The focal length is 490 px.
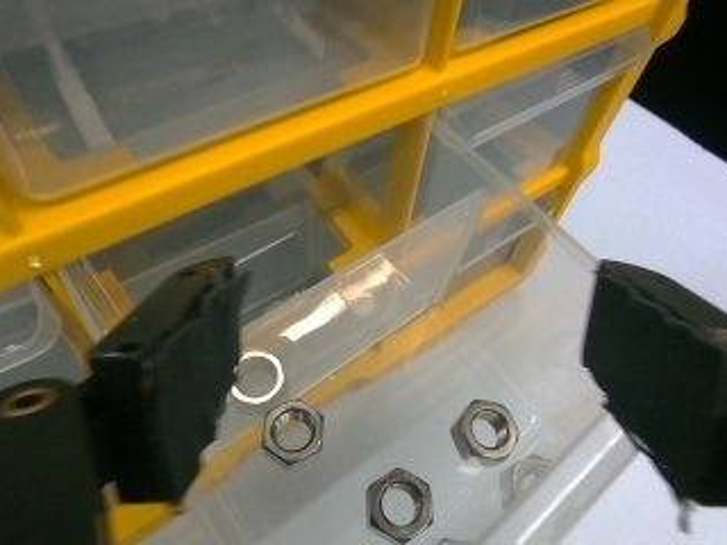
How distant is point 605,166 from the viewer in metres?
0.456

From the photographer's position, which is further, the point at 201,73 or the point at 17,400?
the point at 201,73

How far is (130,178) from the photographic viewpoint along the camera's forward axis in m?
0.116

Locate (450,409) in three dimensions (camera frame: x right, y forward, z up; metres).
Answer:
(0.055, 0.312, -0.087)

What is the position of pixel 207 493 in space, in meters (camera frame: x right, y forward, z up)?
(-0.086, 0.271, -0.122)

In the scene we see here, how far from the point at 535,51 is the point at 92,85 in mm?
139

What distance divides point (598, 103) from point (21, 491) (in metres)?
0.266

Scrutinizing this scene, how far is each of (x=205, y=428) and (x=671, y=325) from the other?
0.252ft

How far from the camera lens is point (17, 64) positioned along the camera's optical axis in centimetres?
8.9

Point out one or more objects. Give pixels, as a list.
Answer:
- clear plastic drawer (521, 330)
- thin washer (257, 378)

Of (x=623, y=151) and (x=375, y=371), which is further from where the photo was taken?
(x=623, y=151)

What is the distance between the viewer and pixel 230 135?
0.412 feet

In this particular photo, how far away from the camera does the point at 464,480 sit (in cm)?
28.8

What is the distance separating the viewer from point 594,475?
0.101 m

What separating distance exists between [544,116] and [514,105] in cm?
5.3

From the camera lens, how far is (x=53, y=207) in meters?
0.110

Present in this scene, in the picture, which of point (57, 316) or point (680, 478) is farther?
point (57, 316)

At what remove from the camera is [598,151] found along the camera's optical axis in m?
0.268
